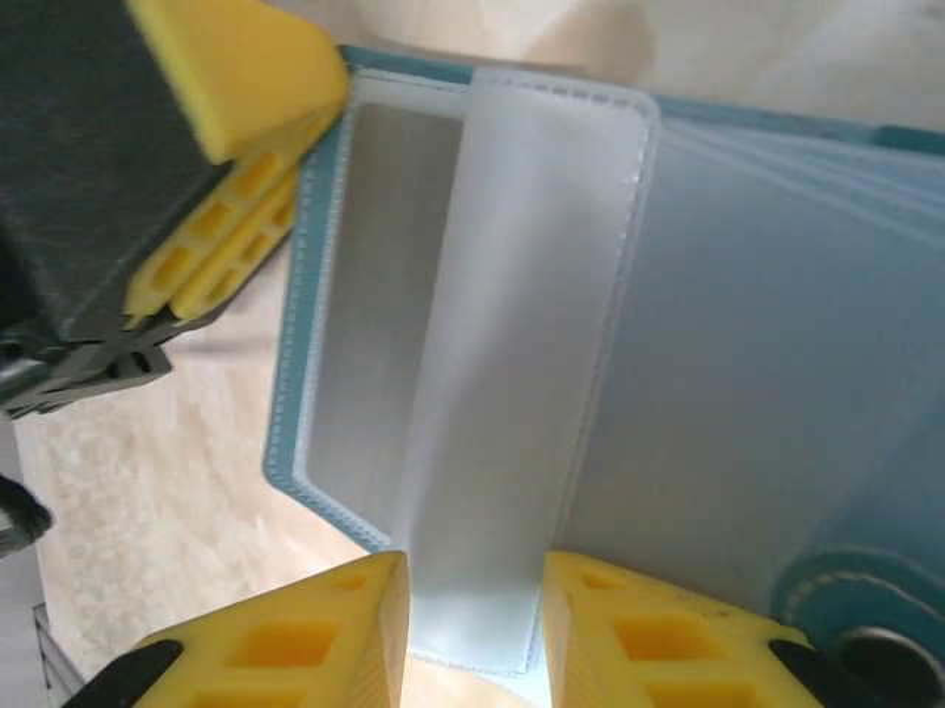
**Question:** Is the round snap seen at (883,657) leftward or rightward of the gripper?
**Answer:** Right

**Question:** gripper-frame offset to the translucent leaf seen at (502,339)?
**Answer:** Right 0.2 inches; up 1.4 inches; forward 0.7 inches

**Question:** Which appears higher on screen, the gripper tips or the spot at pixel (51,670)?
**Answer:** The gripper tips

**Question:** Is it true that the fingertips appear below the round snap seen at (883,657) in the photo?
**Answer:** No

